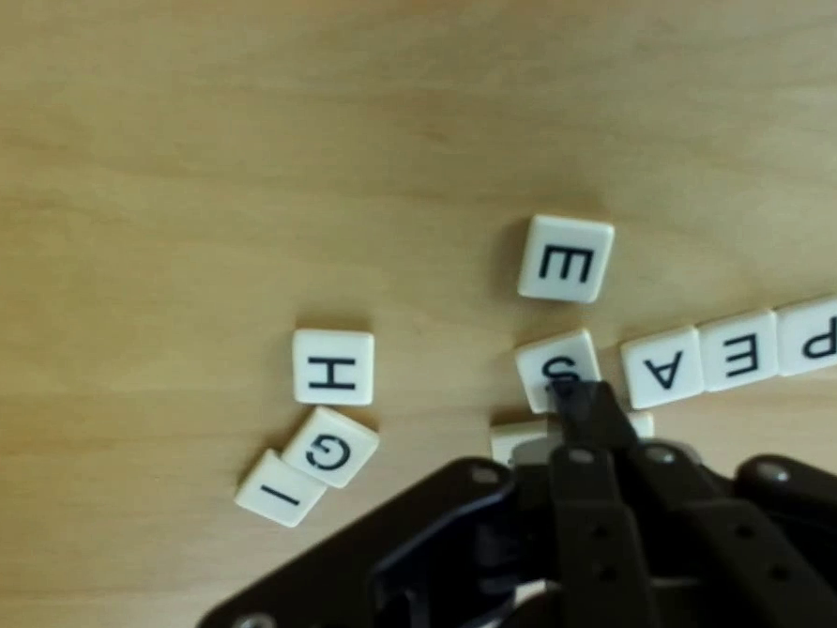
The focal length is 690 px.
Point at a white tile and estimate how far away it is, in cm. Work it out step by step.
Location: (567, 250)
Edge pixels: (523, 253), (606, 265)
Span in the image = √((606 − 523)² + (265 − 253)²) = 84 px
True span ≈ 1.9 cm
Depth = focal length × true span ÷ span in the image = 690 × 1.9 ÷ 84 = 15.6 cm
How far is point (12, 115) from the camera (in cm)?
13.4
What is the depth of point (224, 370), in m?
0.166
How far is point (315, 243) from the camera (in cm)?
15.2
